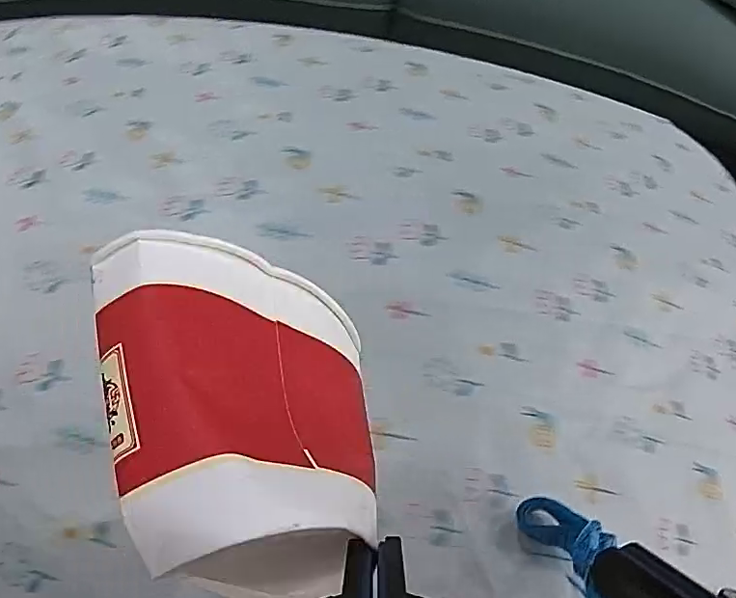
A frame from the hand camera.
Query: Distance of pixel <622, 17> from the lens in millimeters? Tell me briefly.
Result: Looking through the camera, pixel <622, 17> is about 744 mm away.
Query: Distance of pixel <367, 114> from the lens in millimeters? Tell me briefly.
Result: Looking through the camera, pixel <367, 114> is about 361 mm away.
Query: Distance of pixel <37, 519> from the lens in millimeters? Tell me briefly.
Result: Looking through the camera, pixel <37, 519> is about 188 mm away.
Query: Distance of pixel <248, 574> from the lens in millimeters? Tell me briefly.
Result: Looking through the camera, pixel <248, 574> is about 111 mm away.
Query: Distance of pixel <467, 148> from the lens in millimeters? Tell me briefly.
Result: Looking through the camera, pixel <467, 148> is about 359 mm away.
